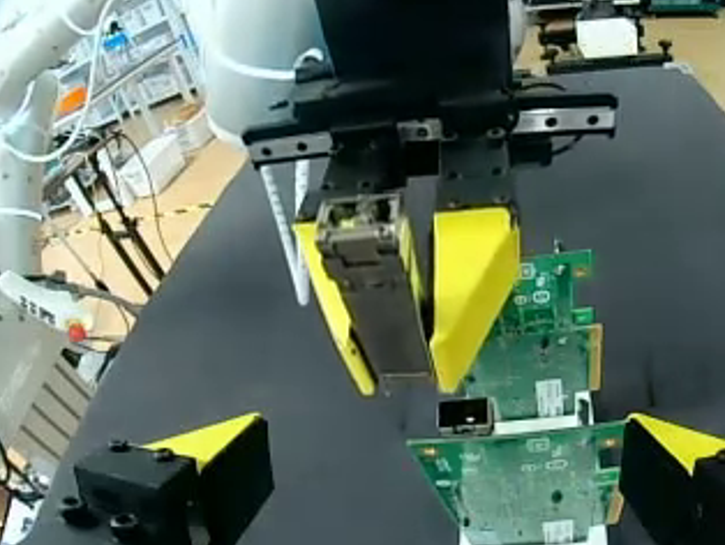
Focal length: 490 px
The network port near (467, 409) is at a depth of 135mm.
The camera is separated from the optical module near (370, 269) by 86mm.
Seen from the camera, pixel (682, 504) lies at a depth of 70mm.
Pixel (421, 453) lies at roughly 139mm from the camera.
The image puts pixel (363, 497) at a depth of 280mm.
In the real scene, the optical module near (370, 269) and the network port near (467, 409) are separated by 69mm, point to point.
